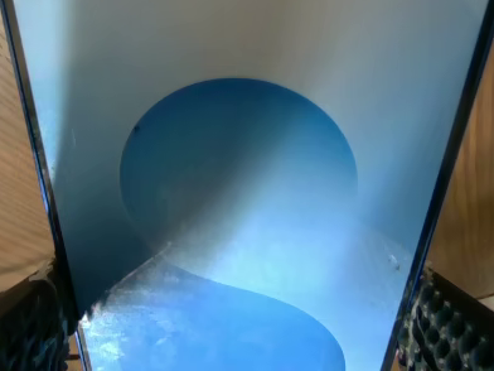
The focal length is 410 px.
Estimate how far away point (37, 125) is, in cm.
7.4
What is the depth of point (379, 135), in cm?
7.3
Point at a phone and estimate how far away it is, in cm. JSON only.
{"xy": [250, 51], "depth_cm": 6.7}
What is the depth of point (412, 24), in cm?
6.5
